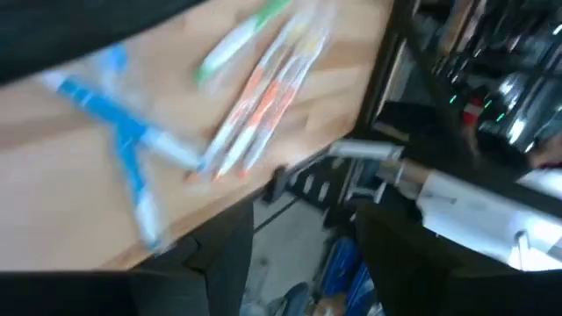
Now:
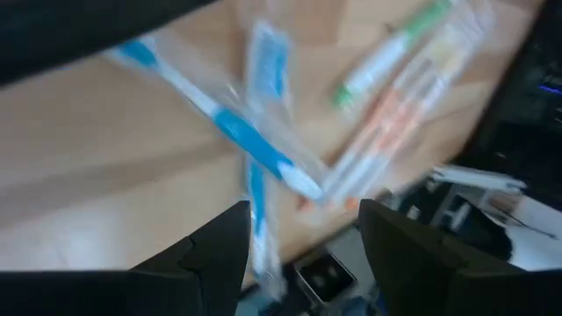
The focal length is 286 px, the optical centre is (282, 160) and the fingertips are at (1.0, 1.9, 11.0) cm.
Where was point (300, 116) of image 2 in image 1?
[162, 94]
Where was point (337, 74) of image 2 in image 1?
[196, 56]
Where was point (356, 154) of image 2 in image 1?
[234, 129]
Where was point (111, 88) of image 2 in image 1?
out of view
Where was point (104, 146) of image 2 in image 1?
out of view
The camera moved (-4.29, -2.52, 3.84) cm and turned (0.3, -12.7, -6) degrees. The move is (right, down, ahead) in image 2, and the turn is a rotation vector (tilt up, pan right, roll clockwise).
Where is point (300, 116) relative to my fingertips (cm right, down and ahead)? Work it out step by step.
Same point in image 1: (162, 94)
Lens distortion: small
With the camera's turn undone = (162, 94) rotated by (-0.3, 12.7, 6) degrees = (238, 91)
Disparity in x = 238 - 300 = -62 px
Pixels from centre = 238 - 282 = -44 px
Depth = (focal length * move right - pixels from centre * move ahead) / disparity = (286 * (-4.29) - (-44) * 3.84) / (-62) = (-1226.94 - (-168.96)) / (-62) = -1057.98 / (-62) = 17.1 cm
Right of the camera = (x - centre x) * depth / focal length = (300 - 282) * 17.1 / 286 = 1.1 cm
Down from the camera = (y - centre y) * depth / focal length = (116 - 160) * 17.1 / 286 = -2.6 cm
From the fingertips = (right, down, depth) - fingertips = (1.1, -2.6, 17.1) - (1.0, 1.9, 11.0) = (0.1, -4.5, 6.1) cm
Is that point where the fingertips would close? no
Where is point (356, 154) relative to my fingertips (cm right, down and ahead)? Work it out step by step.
Same point in image 1: (234, 129)
Lens distortion: small
With the camera's turn undone = (234, 129) rotated by (-0.3, 12.7, 6) degrees = (301, 129)
Disparity in x = 301 - 356 = -55 px
Pixels from centre = 301 - 282 = 19 px
Depth = (focal length * move right - pixels from centre * move ahead) / disparity = (286 * (-4.29) - 19 * 3.84) / (-55) = (-1226.94 - 72.96) / (-55) = -1299.9 / (-55) = 23.6 cm
Right of the camera = (x - centre x) * depth / focal length = (356 - 282) * 23.6 / 286 = 6.1 cm
Down from the camera = (y - centre y) * depth / focal length = (154 - 160) * 23.6 / 286 = -0.5 cm
From the fingertips = (right, down, depth) - fingertips = (6.1, -0.5, 23.6) - (1.0, 1.9, 11.0) = (5.1, -2.4, 12.6) cm
Is that point where the fingertips would close? no
